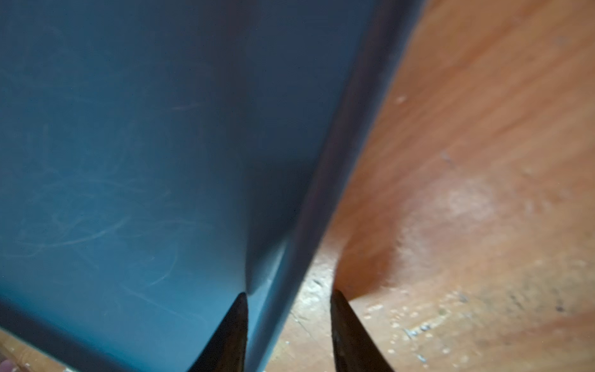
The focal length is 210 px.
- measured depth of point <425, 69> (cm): 6.6
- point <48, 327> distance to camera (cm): 13.7
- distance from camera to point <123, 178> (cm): 8.7
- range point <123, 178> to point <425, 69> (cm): 11.8
